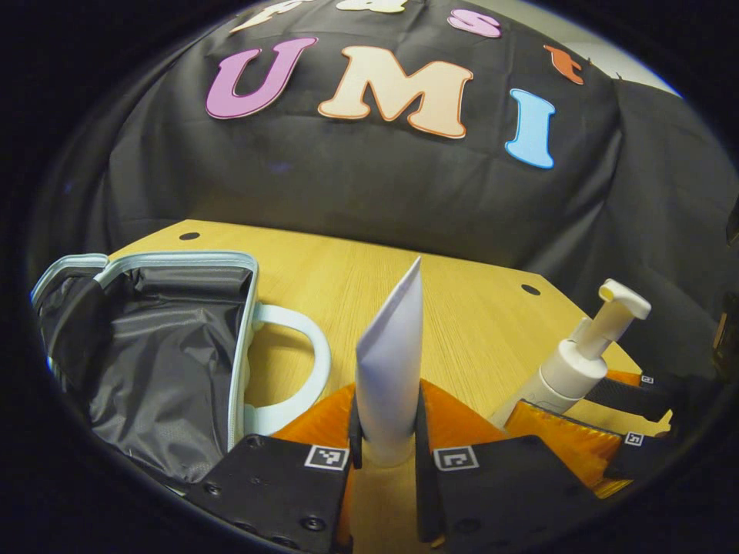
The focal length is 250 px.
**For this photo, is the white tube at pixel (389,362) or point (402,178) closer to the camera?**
The white tube at pixel (389,362), I think.

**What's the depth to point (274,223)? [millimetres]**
603 millimetres or so.

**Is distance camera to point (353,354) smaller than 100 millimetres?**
no

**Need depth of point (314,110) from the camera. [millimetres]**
I'd say 441 millimetres.

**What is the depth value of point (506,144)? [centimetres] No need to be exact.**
Roughly 47 centimetres.

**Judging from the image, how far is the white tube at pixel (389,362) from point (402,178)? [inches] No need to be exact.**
I get 21 inches.

